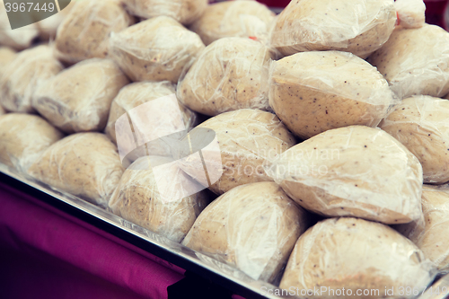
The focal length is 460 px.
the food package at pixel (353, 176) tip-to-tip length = 5.1 inches.
